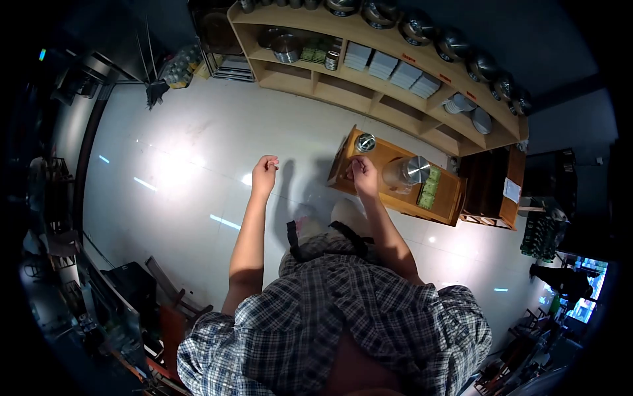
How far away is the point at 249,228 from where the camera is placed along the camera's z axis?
442 mm

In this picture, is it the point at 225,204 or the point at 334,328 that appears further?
the point at 225,204

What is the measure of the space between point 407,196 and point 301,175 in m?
0.81

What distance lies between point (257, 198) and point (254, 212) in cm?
3.6

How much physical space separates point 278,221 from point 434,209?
3.401 ft

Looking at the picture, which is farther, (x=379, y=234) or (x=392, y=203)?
(x=392, y=203)

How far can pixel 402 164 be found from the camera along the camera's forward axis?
676 millimetres

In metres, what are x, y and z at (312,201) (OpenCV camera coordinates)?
(-0.028, 0.078, 1.470)

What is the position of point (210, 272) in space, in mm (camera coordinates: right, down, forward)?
(-920, 715, 1489)

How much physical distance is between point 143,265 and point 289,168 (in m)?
1.80

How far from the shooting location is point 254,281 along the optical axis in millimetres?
398

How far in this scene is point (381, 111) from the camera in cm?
145.5

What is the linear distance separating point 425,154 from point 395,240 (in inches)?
55.03

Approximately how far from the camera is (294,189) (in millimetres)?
1462

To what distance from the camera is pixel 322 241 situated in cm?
50.9

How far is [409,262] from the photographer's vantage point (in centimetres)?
41.1

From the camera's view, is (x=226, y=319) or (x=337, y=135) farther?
(x=337, y=135)

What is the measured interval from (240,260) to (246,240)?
0.05 meters

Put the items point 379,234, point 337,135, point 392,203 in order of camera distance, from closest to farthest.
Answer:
point 379,234 → point 392,203 → point 337,135

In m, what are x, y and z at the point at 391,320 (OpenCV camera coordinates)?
(0.088, 0.152, 0.189)

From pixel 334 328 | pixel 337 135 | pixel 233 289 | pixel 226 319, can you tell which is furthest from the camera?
pixel 337 135

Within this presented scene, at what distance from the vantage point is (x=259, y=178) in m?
0.48

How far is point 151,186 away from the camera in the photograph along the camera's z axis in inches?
58.41
